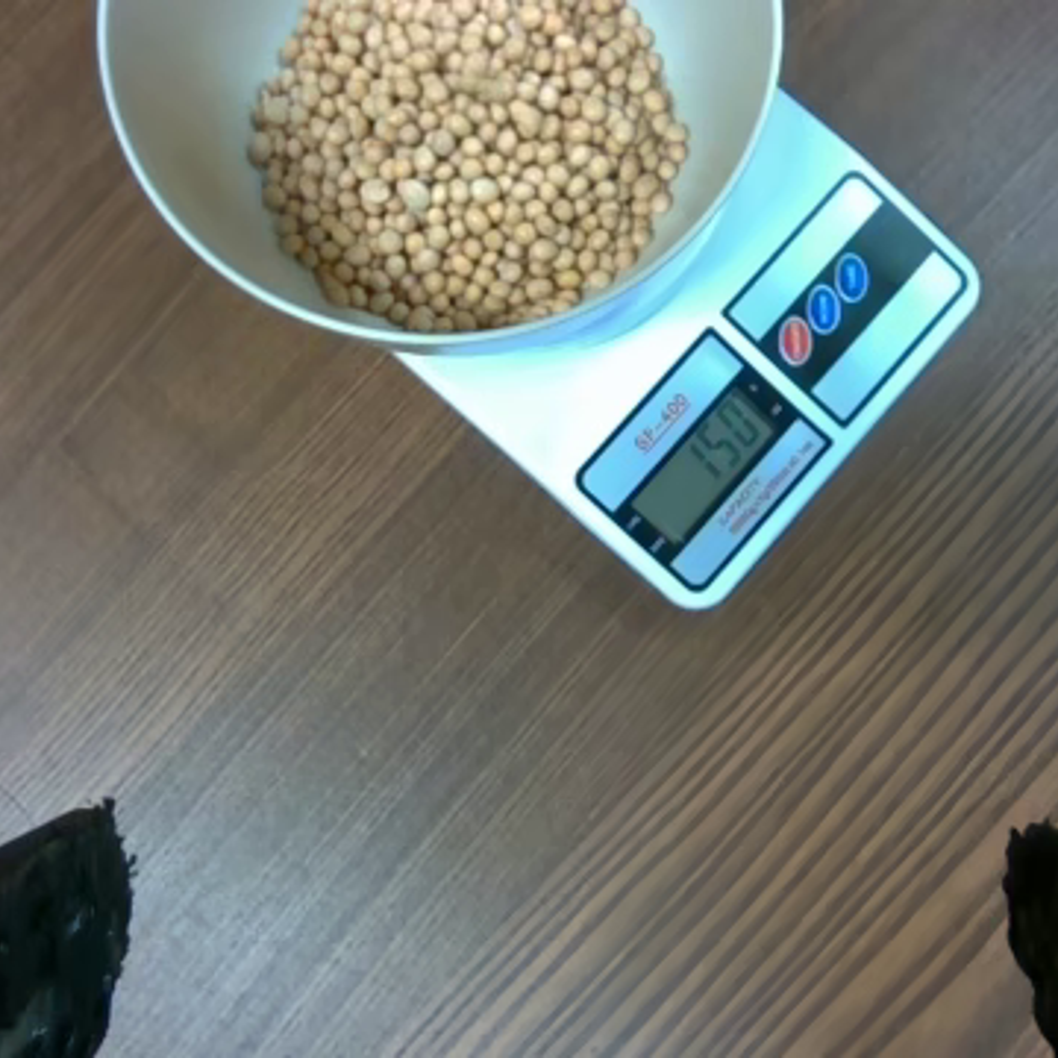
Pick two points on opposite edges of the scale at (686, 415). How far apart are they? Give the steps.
Real span: about 15.0 cm
Edge pixels: (550, 490), (854, 151)
Span in the image = sqrt((854 - 550)^2 + (490 - 151)^2) = 455 px
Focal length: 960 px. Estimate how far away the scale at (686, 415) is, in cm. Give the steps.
Depth = focal length * real span / span in the image = 960 * 15.0 / 455 = 31.6 cm
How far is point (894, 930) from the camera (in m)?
0.31
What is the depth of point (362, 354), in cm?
32.6
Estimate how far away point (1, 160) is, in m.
0.33
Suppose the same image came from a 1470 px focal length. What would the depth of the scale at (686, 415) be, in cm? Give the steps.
Depth = focal length * real span / span in the image = 1470 * 15.0 / 455 = 48.5 cm
